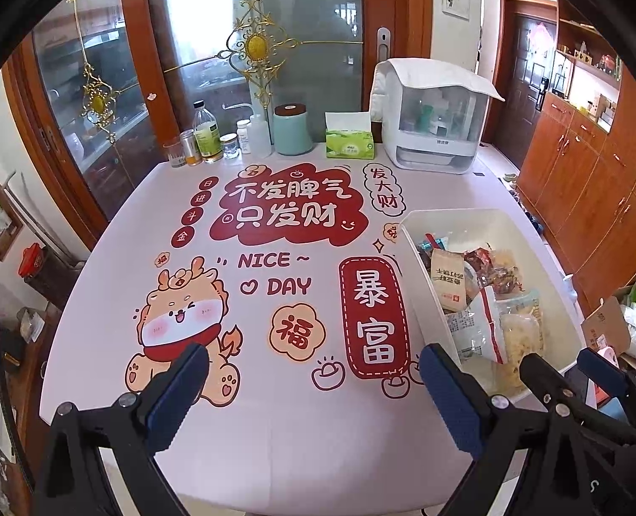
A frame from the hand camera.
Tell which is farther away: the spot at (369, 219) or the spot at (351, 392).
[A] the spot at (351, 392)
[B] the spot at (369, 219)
[B] the spot at (369, 219)
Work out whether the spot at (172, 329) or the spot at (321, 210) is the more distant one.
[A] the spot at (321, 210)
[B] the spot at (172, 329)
[A] the spot at (321, 210)
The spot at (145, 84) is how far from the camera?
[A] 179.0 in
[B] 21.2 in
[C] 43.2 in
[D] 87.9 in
[B] 21.2 in
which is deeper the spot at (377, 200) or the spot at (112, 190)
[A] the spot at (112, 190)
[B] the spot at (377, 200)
[A] the spot at (112, 190)
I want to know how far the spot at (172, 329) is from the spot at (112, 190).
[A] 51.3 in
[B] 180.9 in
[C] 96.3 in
[A] 51.3 in
